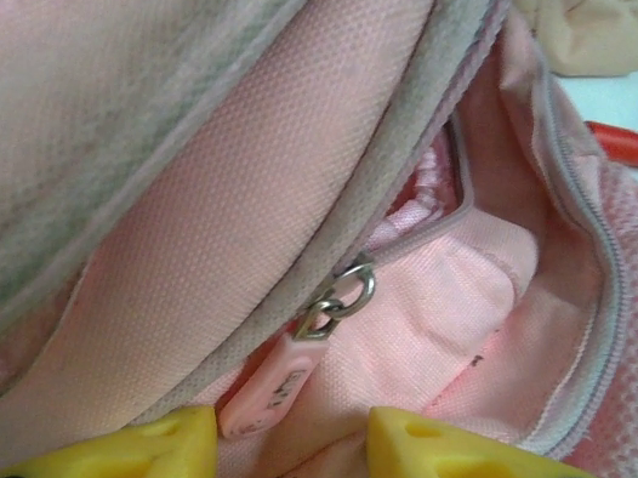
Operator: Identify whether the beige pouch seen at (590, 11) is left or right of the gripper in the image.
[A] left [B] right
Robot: B
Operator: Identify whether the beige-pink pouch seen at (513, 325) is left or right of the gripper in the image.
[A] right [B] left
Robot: A
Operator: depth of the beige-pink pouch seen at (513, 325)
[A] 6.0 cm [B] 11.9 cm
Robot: B
